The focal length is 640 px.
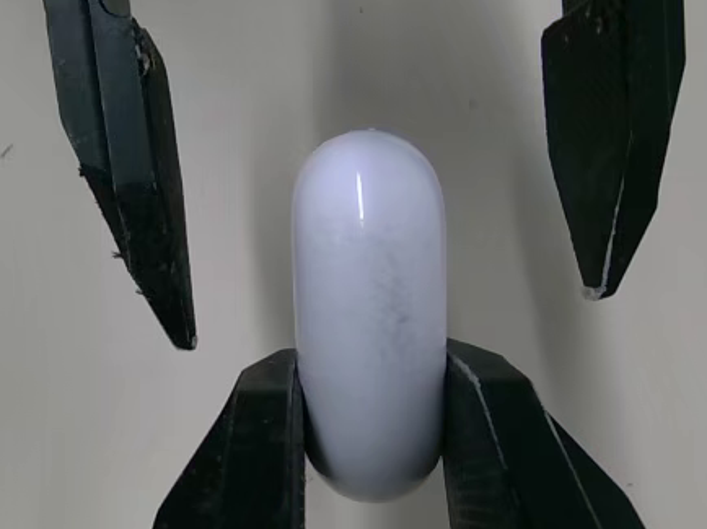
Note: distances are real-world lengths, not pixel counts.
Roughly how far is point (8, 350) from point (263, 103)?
0.12 meters

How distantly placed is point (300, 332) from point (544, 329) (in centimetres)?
13.8

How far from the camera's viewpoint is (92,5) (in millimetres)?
91

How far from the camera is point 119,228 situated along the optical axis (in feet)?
0.30

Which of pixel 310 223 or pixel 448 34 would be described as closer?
pixel 310 223

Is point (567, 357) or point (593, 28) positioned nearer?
point (593, 28)

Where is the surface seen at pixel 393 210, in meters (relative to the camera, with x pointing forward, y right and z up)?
(0.080, 0.005, 0.007)

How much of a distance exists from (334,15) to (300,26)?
1.3 centimetres

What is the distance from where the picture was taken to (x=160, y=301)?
9.4 centimetres

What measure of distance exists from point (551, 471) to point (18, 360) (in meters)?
0.18

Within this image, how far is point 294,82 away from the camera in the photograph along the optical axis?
0.741 feet

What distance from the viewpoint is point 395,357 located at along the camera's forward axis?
3.13 inches

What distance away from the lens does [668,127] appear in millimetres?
102

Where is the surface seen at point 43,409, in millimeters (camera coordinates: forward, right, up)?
(190, -97, -45)

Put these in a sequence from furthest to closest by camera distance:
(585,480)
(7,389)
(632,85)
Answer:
(7,389), (632,85), (585,480)

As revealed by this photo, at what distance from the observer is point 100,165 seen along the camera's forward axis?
0.09 meters

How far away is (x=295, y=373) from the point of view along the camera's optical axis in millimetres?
84

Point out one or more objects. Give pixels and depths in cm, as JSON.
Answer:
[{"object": "white earbud case", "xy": [372, 301], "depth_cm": 7.9}]
